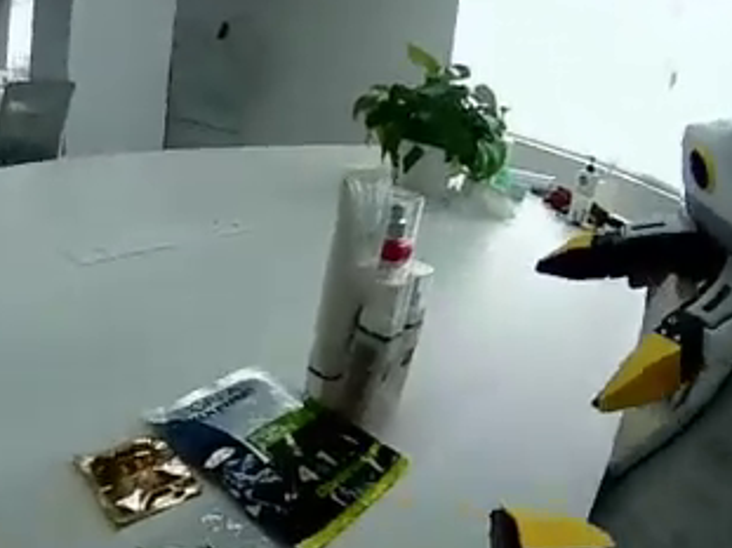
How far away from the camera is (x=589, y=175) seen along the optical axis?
5.173ft

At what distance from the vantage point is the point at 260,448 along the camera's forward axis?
1.045 feet

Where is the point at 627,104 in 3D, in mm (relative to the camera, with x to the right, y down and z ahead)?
(1346, -817, 2132)

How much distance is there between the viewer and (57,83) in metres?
1.768

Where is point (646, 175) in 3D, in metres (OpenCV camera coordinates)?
(1.424, -0.481, 2.163)

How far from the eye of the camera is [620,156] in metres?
2.219

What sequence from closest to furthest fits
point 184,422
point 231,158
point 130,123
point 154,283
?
point 184,422
point 154,283
point 231,158
point 130,123

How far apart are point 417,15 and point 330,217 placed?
7.173 feet

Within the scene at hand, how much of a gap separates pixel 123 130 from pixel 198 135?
0.894 m

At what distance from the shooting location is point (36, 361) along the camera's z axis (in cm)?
33.7

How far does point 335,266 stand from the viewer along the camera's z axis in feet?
1.103

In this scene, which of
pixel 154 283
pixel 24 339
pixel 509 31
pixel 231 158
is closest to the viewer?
pixel 24 339

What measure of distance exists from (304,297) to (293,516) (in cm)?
30.9

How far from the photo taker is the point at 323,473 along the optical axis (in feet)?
1.024

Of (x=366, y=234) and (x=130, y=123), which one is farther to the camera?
(x=130, y=123)

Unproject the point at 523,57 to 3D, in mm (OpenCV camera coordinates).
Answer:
(882, -1109, 2357)

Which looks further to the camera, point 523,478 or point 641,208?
point 641,208

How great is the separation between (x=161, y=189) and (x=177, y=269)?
36.4cm

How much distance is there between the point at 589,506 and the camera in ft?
1.085

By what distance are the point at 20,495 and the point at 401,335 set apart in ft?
0.906

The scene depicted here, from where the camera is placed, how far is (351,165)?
1431 millimetres

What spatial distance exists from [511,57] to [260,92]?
171.0cm

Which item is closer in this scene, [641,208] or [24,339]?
[24,339]
